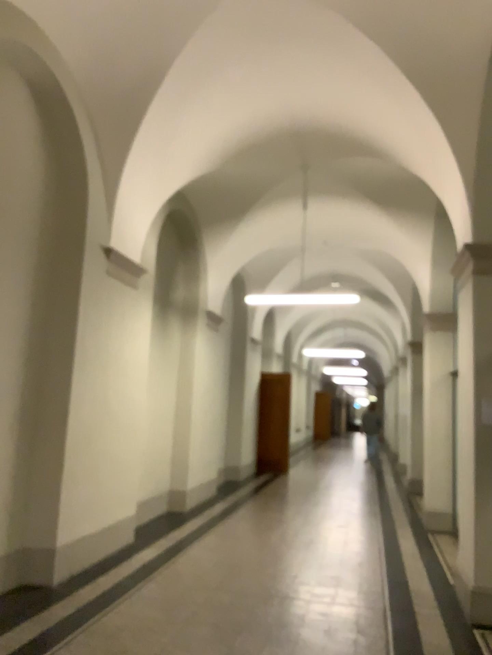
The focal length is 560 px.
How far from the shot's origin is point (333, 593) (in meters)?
4.72

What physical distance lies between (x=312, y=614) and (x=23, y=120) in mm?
4591

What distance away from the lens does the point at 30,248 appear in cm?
480

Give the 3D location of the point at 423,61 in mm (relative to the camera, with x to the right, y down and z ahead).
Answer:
(1412, -2126, 4496)

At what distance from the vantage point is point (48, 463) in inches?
188

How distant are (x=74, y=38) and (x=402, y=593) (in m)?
5.30

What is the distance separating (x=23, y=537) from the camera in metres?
4.59

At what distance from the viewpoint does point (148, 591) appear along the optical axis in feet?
15.1

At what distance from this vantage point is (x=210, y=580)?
4.91m

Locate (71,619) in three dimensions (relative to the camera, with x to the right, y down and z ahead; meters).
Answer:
(-1.24, 2.08, 3.97)

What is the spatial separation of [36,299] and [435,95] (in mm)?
3838

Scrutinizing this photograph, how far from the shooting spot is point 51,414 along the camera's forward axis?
4828 mm

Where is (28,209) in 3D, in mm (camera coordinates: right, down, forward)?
(-1855, -983, 4742)

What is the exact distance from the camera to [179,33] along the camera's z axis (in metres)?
4.89

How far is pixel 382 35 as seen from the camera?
4555mm
